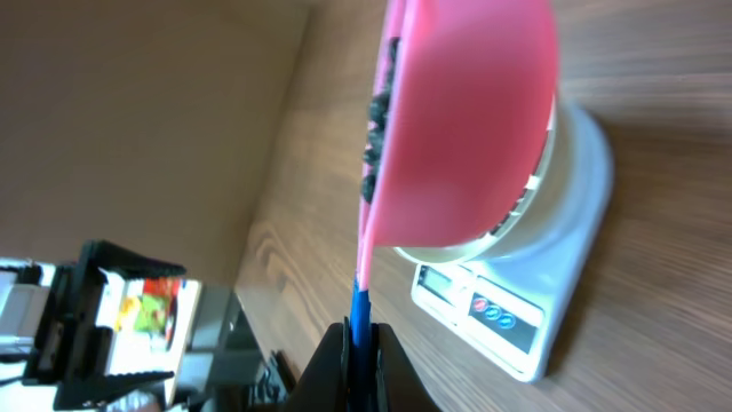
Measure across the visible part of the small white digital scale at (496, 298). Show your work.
True size ~ 19.3 cm
Opposite edges: (465, 340), (609, 150)
Size in the image = sqrt((609 - 465)**2 + (340 - 150)**2) = 238 px
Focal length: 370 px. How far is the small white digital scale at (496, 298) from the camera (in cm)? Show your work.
Depth = focal length * true size / size in the image = 370 * 19.3 / 238 = 30.0 cm
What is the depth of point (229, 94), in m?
0.91
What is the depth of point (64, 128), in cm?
76.9
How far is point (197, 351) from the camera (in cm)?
240.5
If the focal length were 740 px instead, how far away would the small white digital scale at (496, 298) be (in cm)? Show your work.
Depth = focal length * true size / size in the image = 740 * 19.3 / 238 = 60.0 cm
